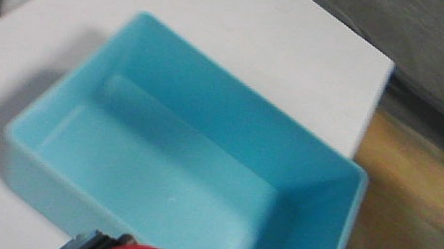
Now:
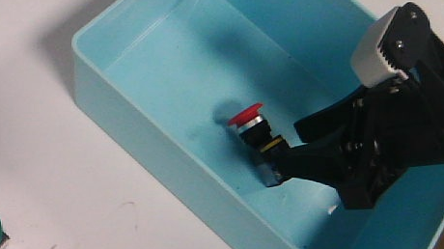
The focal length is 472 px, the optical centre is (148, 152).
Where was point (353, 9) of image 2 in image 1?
[244, 90]
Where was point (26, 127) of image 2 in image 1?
out of view
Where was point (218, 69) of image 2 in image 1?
[137, 146]
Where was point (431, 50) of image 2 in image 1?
moved
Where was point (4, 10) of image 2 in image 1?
out of view
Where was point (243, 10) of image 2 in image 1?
[153, 93]
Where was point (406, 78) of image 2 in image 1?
moved
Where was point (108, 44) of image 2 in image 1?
[38, 131]
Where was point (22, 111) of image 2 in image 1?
out of view
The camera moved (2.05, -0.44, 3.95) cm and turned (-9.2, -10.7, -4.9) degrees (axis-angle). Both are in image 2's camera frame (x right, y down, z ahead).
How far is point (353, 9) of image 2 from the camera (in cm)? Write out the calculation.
In image 1: (244, 90)
Lens distortion: small
Without the rotation = (244, 90) rotated by (9.2, 10.7, 4.9) degrees = (355, 18)
Parallax in y = 18 - 9 = 9 px, too small to triangulate
Depth: about 44.5 cm
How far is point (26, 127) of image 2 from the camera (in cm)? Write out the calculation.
In image 1: out of view, so can't triangulate
Depth: about 43.6 cm
